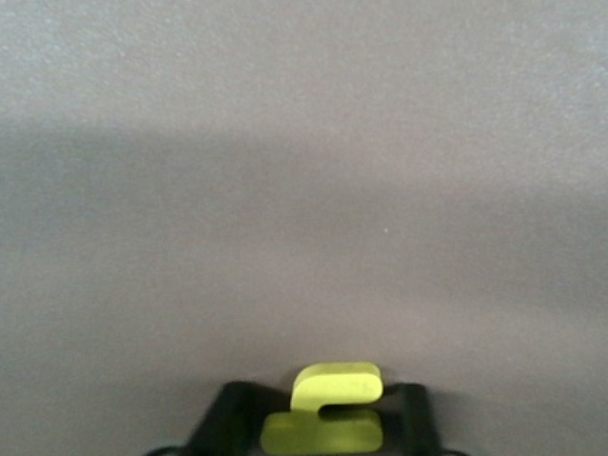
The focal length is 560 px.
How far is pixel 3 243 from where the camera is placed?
0.156 m

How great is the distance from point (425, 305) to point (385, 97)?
0.183 feet

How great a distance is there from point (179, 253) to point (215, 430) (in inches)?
1.83

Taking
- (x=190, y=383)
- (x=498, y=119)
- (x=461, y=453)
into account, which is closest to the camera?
(x=461, y=453)

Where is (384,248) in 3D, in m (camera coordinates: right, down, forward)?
(0.021, 0.005, 0.146)

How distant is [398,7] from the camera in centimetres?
13.5

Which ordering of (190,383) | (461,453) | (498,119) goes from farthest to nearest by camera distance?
1. (190,383)
2. (498,119)
3. (461,453)

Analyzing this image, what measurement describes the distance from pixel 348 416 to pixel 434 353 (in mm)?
29

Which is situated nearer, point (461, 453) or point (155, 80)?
point (461, 453)

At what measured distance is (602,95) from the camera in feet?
0.438

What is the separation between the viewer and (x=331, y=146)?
14.3 centimetres

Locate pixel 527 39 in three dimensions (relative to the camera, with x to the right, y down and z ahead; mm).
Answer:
(56, -47, 133)

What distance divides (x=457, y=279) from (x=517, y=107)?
4.7cm

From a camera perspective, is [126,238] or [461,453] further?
[126,238]

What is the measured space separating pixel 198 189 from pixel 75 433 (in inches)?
3.15

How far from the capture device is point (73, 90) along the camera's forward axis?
5.79 inches

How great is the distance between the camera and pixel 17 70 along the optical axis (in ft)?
0.484

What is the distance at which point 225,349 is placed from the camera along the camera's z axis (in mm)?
156

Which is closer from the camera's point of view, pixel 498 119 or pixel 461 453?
pixel 461 453

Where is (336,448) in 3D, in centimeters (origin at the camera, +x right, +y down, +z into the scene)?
(0.9, 5.9, 14.9)

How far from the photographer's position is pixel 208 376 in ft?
0.517

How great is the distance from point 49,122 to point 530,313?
13.6 centimetres

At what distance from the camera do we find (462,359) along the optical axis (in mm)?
149
